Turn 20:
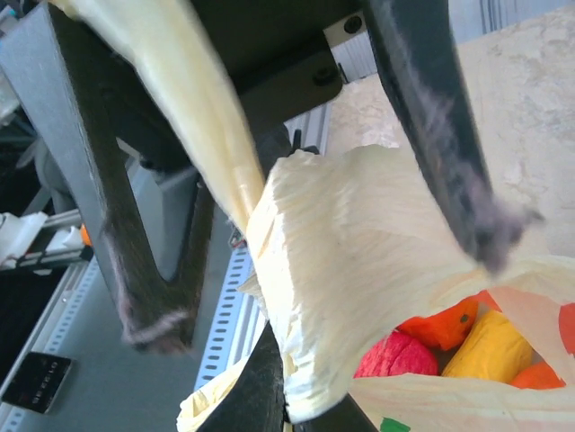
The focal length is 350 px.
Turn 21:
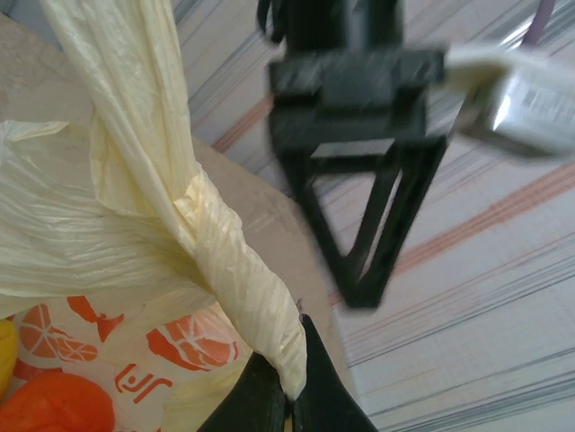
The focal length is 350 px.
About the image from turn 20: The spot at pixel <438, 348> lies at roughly 12.1 inches from the camera.
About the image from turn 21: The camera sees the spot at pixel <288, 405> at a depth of 2.4 inches.
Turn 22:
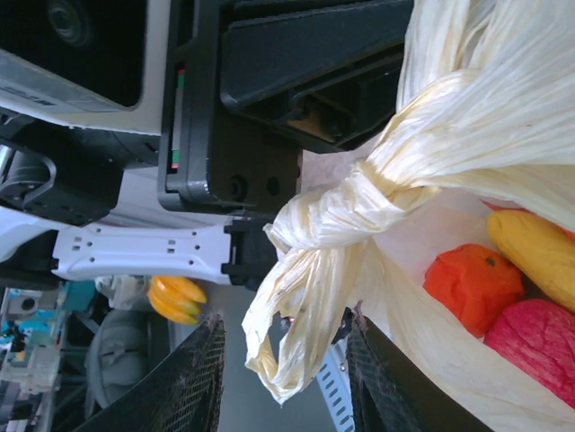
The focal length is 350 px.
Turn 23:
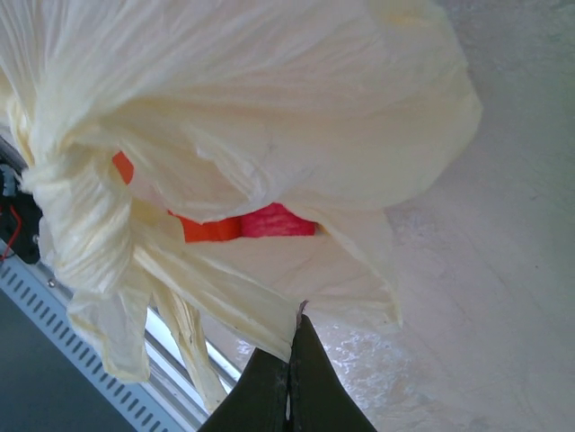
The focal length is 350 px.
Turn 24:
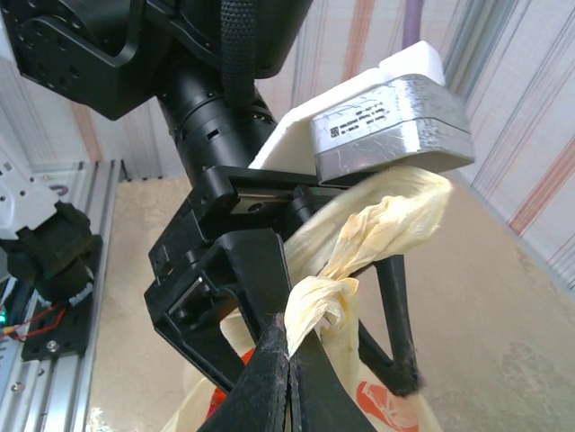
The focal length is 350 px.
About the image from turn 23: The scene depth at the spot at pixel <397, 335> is 13.2 inches.
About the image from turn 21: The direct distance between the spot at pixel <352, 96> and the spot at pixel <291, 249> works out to 23.7 inches.
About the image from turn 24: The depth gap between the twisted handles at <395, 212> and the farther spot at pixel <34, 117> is 20.8 inches.
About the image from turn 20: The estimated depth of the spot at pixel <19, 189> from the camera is 87.8 inches.
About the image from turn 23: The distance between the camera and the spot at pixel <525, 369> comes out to 12.6 inches.
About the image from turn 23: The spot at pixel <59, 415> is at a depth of 15.5 inches.
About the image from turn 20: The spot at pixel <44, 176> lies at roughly 35.9 inches from the camera.
